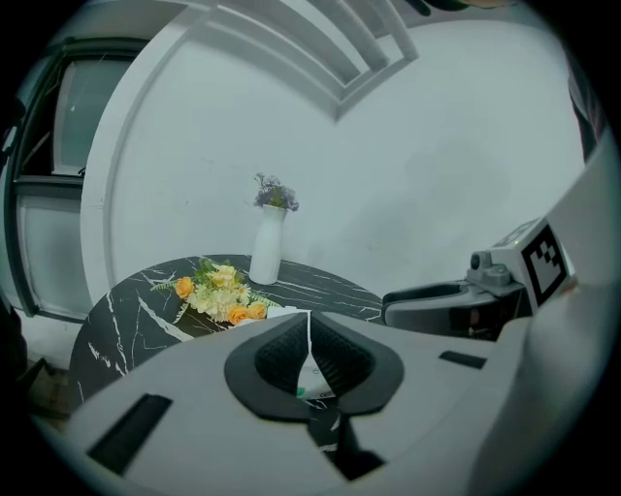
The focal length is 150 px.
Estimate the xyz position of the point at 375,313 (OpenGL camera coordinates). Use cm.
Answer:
(20.1, -21.2, -40.4)

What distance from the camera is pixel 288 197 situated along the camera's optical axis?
1.321 feet

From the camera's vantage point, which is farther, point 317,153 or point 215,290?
point 317,153

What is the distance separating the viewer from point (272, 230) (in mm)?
421

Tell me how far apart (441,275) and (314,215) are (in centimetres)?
68.7

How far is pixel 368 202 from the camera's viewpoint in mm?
620

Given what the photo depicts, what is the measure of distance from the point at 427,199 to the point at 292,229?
642 millimetres

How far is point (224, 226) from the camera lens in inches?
22.07

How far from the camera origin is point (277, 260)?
451 millimetres

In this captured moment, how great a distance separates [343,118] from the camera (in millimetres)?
745

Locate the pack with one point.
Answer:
(311, 384)

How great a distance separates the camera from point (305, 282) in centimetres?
52.8

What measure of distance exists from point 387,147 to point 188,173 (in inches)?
32.80

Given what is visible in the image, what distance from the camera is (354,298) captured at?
18.84 inches

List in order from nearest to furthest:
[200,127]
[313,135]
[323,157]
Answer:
[200,127]
[313,135]
[323,157]

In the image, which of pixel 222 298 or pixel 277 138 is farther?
pixel 277 138

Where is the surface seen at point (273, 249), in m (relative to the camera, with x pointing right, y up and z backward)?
(-0.109, -0.013, -0.429)

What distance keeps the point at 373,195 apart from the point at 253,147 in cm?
56.5
